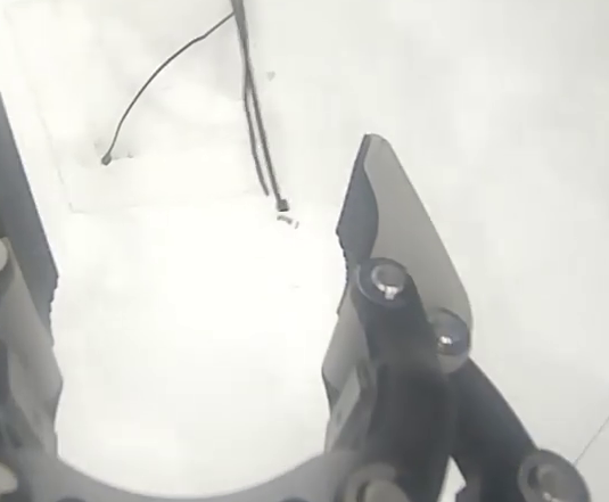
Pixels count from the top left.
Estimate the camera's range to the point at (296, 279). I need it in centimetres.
30.1 centimetres.
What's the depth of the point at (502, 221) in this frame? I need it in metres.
0.283 metres.
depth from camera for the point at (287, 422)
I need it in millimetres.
369 millimetres.
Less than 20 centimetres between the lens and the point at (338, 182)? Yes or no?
No.
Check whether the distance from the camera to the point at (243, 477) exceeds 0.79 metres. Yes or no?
No.
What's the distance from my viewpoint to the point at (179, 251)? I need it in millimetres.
288 millimetres.
